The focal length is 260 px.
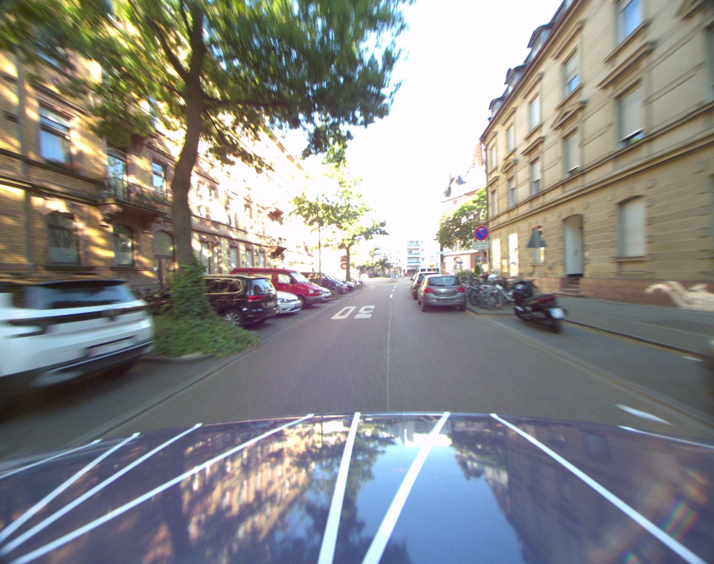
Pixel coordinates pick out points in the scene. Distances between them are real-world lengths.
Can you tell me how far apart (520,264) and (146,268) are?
2103 cm

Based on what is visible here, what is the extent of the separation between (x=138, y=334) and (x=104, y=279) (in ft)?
32.1

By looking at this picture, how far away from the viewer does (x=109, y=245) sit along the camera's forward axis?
1111 cm

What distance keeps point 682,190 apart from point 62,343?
13.8 m

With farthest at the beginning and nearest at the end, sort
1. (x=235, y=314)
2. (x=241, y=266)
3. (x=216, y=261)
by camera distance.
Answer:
1. (x=241, y=266)
2. (x=216, y=261)
3. (x=235, y=314)

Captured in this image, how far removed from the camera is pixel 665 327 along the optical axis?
20.8 ft

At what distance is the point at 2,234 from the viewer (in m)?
7.92

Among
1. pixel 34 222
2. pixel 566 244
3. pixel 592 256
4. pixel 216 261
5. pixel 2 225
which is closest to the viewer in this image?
pixel 2 225

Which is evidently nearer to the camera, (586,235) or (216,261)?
(586,235)

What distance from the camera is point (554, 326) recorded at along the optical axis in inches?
234

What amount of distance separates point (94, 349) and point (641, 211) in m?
14.6

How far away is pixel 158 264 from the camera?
13635 millimetres

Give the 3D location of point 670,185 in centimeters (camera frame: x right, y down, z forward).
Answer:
(934, -289, 783)

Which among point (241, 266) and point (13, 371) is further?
point (241, 266)

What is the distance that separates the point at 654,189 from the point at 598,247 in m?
2.81

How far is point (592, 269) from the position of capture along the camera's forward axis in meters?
11.0

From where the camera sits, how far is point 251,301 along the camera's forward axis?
24.1ft

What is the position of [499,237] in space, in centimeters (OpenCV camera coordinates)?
(1075, -341, 1994)

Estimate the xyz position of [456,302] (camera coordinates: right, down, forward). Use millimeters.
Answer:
(3678, 767, 9821)

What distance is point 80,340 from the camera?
3.26 m

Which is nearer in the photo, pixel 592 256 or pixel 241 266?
pixel 592 256

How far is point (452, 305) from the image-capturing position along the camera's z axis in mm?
9841

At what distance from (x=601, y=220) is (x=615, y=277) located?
2286 millimetres
